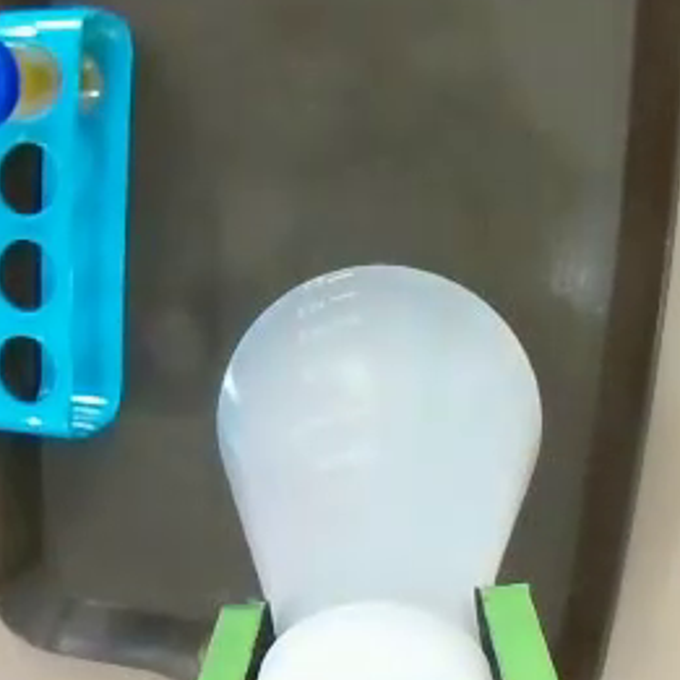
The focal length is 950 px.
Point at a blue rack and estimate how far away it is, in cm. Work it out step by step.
Position in the image: (58, 225)
Opposite edges: (48, 439), (62, 9)
Size in pixels = sqrt((62 - 48)^2 + (439 - 9)^2) = 430 px
Physical size: about 17.3 cm
Distance = focal length * physical size / size in pixels = 950 * 17.3 / 430 = 38.2 cm
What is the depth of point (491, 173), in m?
0.38
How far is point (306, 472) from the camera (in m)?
0.18
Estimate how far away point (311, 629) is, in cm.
12.5
